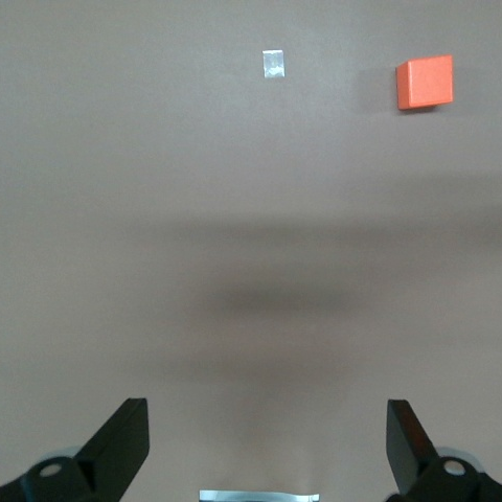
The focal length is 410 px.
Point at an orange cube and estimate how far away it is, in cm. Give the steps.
Location: (424, 77)
Edges: (397, 84), (451, 79)
Apparent span = sqrt((451 - 397)^2 + (84 - 79)^2) = 54 px
Real span ≈ 5.9 cm
Distance from the camera = focal length * real span / apparent span = 410 * 5.9 / 54 = 44.8 cm
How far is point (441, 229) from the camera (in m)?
0.541
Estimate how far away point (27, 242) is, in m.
0.534
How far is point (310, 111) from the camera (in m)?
0.495
